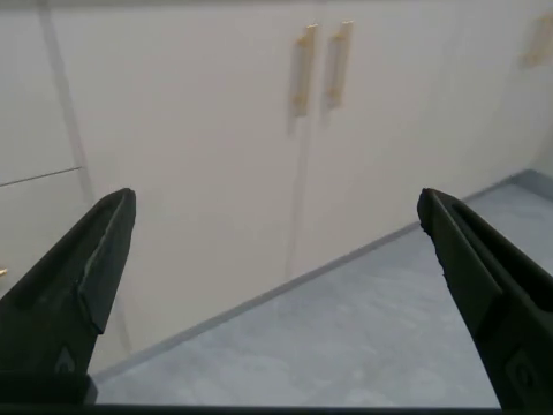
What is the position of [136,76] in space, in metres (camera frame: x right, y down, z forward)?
(-0.193, -0.181, 0.505)

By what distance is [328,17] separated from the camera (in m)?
0.633

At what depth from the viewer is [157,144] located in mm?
583

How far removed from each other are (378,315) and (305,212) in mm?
359

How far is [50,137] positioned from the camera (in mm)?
476

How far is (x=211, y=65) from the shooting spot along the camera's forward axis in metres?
0.563

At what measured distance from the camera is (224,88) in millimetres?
601

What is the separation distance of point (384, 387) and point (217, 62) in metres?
0.787

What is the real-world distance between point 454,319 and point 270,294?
0.504 meters

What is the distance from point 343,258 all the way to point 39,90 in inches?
36.08

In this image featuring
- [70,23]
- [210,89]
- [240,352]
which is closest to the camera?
[70,23]

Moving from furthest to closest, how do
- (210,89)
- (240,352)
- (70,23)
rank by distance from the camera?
1. (240,352)
2. (210,89)
3. (70,23)

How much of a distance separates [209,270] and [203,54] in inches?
18.12

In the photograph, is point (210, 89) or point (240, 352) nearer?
point (210, 89)

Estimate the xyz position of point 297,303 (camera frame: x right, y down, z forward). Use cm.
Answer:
(5.5, 25.8, 101.8)

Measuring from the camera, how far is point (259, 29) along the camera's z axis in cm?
57.9

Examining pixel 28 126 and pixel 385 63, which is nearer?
pixel 28 126

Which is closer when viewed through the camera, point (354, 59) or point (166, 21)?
point (166, 21)

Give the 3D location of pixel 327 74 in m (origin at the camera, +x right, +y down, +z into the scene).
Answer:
(0.094, -0.248, 0.706)

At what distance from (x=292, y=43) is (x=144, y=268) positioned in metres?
0.483

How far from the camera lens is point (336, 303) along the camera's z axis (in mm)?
1032

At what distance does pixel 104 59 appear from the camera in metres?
0.468

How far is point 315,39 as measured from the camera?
643mm
